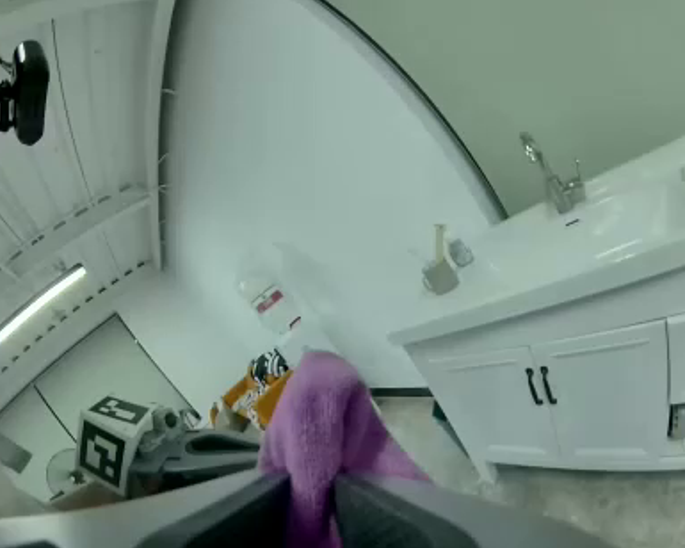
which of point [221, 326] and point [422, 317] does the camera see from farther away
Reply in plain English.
Point [221, 326], I'd say.
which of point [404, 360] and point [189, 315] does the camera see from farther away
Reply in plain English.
Point [189, 315], I'd say.
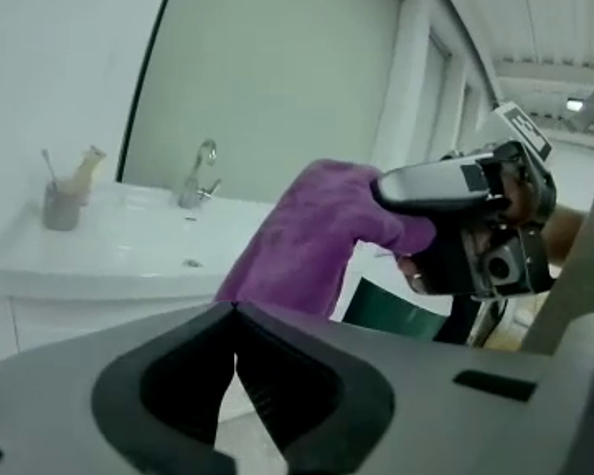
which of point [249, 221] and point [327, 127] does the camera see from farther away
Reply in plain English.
Point [327, 127], I'd say.
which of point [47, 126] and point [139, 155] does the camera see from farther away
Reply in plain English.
Point [139, 155], I'd say.
